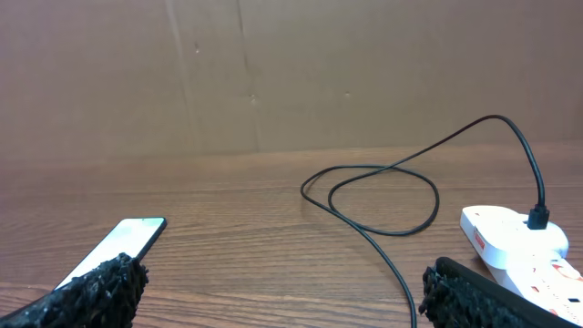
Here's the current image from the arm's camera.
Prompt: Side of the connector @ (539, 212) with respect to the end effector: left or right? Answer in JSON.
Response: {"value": "right"}

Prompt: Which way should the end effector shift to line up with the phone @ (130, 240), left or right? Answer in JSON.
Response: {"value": "left"}

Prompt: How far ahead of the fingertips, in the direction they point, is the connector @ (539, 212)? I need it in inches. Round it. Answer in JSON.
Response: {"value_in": 6}

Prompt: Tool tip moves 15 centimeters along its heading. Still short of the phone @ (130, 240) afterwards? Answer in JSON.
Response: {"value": true}

